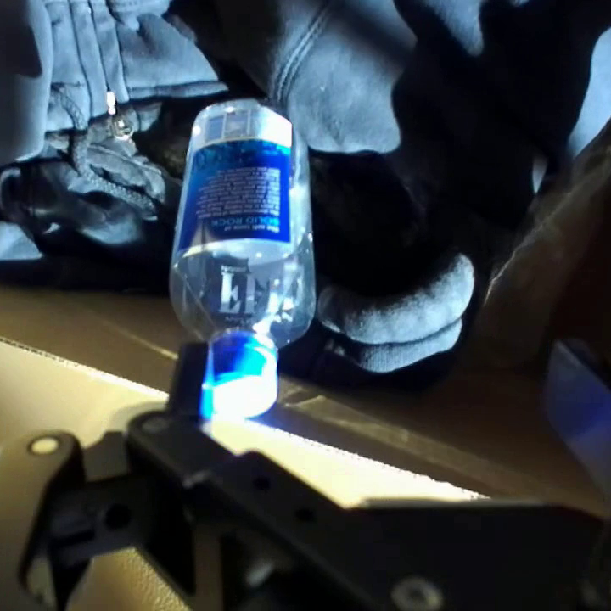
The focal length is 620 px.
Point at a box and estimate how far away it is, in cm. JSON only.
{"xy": [465, 434], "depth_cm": 29.9}
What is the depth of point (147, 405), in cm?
31.1
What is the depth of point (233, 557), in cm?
9.7
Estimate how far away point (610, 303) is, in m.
0.344
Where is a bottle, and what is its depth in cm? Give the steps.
Pixel: (243, 283)
Endpoints: (172, 258), (312, 258)
Size in pixels = 312 - 172 = 140 px
Real size ≈ 6.2 cm
Depth = focal length · real size / size in pixels = 620 · 6.2 / 140 = 27.5 cm
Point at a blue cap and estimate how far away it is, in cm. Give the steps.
Pixel: (243, 359)
Endpoints: (239, 418), (241, 331)
Size in pixels = √((241 - 239)² + (418 - 331)²) = 87 px
Real size ≈ 3.6 cm
Depth = focal length · real size / size in pixels = 620 · 3.6 / 87 = 25.7 cm
